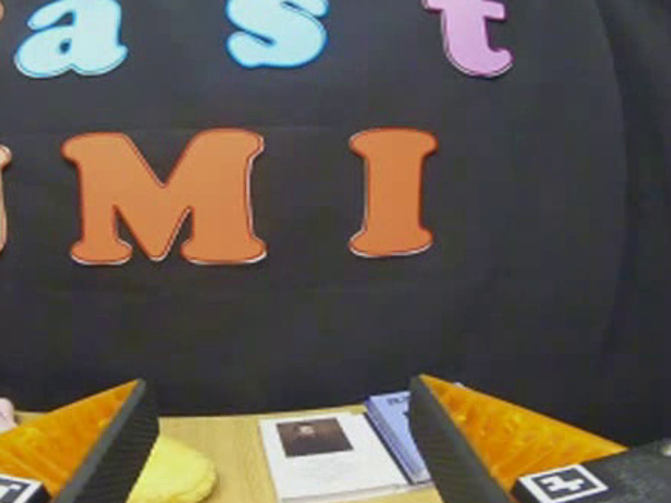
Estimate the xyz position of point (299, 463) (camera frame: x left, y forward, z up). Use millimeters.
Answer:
(50, 753, -397)

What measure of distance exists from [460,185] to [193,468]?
755 mm

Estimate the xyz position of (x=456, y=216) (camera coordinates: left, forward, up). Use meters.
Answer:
(-0.239, 0.974, 0.077)

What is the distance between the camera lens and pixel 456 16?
911 millimetres

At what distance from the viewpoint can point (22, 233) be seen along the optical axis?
2.622ft

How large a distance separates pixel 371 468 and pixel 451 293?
431mm

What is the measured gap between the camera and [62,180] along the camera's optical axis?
802 millimetres

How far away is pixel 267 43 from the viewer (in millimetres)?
835

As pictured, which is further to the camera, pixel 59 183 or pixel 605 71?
pixel 605 71

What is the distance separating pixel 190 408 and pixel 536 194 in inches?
34.09

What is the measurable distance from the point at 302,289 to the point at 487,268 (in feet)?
1.258

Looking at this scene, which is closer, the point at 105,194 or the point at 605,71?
the point at 105,194

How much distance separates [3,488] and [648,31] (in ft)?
4.468

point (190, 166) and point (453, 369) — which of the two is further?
point (453, 369)

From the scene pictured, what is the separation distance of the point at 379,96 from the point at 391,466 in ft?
2.452

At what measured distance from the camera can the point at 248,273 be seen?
0.902 metres

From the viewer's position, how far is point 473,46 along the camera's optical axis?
930mm

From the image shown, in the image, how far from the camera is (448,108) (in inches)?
36.84

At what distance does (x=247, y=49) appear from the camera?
828 mm

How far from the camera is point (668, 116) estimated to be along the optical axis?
95.8 cm

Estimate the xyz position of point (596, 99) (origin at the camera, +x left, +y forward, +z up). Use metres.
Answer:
(-0.619, 1.017, 0.388)
